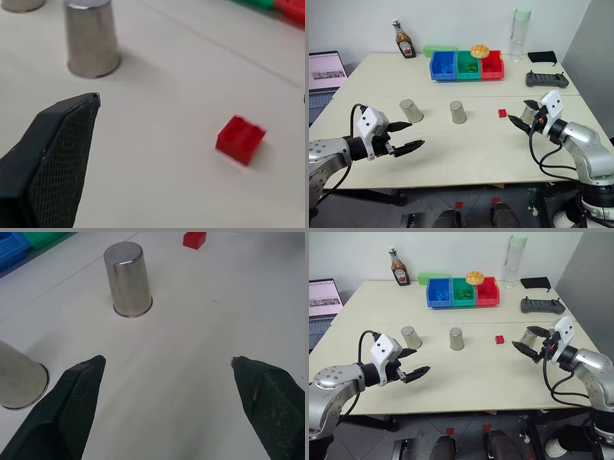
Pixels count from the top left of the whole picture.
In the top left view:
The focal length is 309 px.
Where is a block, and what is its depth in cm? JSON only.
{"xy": [240, 139], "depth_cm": 25.2}
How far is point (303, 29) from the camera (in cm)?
41.8
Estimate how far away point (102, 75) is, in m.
0.324
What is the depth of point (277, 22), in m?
0.427
